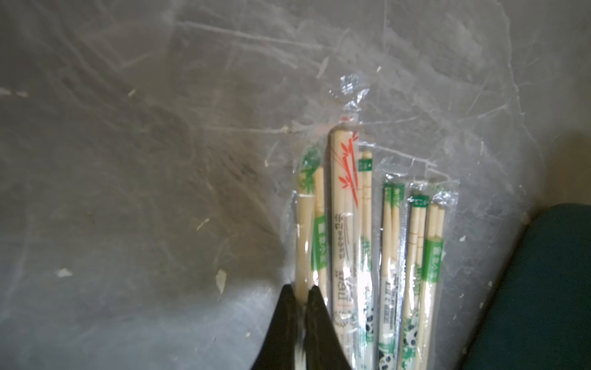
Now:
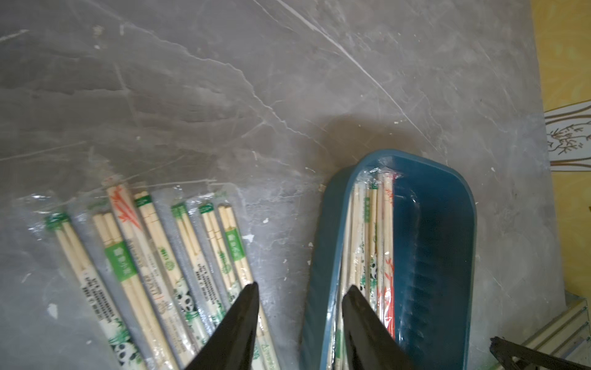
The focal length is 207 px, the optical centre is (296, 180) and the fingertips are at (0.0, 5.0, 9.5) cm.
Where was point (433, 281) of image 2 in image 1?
out of view
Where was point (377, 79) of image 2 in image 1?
out of view
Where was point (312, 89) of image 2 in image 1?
[563, 83]
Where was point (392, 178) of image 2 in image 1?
out of view
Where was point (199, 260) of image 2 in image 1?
[395, 269]
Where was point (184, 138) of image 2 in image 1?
[424, 92]
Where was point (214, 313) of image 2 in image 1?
[387, 340]
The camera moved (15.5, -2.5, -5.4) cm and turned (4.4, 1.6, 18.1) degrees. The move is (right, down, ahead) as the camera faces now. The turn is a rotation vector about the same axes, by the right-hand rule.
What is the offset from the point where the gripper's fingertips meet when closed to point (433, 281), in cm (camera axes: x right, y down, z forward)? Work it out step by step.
Match in image 1: out of view, so can't triangulate
Depth ≈ 23.7 cm
Right of the camera ≈ 15.7 cm
Down from the camera ≈ 10.9 cm
From the fingertips = (right, down, depth) - fingertips = (15.7, 10.9, 23.7) - (0.0, 5.0, 9.5) = (15.7, 5.9, 14.2) cm
Is that point where the fingertips would close? no
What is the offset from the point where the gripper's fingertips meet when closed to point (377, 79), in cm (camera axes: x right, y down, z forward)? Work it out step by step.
Match in image 1: out of view, so can't triangulate
Depth ≈ 26.0 cm
Right of the camera ≈ 10.3 cm
Down from the camera ≈ -11.9 cm
From the fingertips = (right, down, depth) - fingertips = (10.3, -11.9, 26.0) - (0.0, 5.0, 9.5) = (10.3, -16.9, 16.5) cm
Is that point where the fingertips would close? no
